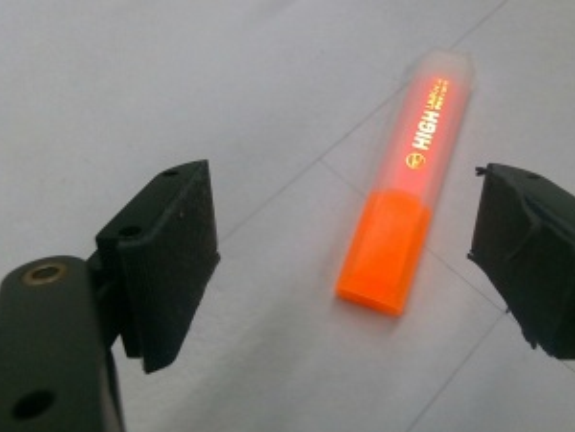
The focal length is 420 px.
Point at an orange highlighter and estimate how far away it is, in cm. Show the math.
Position in the image: (411, 192)
Edges: (380, 171), (439, 191)
Apparent size = sqrt((439 - 380)**2 + (191 - 171)**2) = 62 px
Real size ~ 2.3 cm
Depth = focal length * real size / apparent size = 420 * 2.3 / 62 = 15.6 cm
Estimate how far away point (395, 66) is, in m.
0.195
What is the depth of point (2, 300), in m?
0.068
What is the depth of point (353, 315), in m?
0.147
